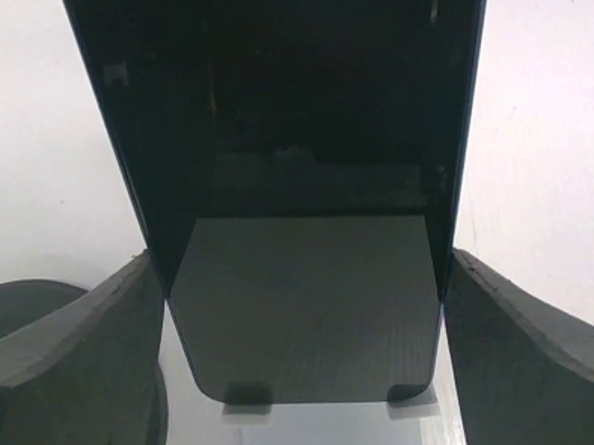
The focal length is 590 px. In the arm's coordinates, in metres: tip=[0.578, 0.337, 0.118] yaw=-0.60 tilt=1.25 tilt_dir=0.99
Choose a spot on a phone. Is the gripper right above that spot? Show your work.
Phone: at (276, 33)
Where the gripper would land: (305, 265)
Error right in the image: about 0.000 m
Error up in the image: about 0.021 m
Image right, in the arm's axes = (cos(yaw), sin(yaw)) = (cos(-0.60), sin(-0.60)) = (0.825, -0.565)
Image up, in the arm's axes = (-sin(yaw), cos(yaw)) = (0.565, 0.825)
Move = error right * image right + error up * image up = 0.000 * (0.825, -0.565) + 0.021 * (0.565, 0.825) = (0.012, 0.017) m
New position = tip + move = (0.578, 0.337) + (0.012, 0.017) = (0.590, 0.354) m
Length of the move = sqrt(0.012^2 + 0.017^2) = 0.021 m
Lined up (within 0.02 m)? 0.021 >= 0.02, so no
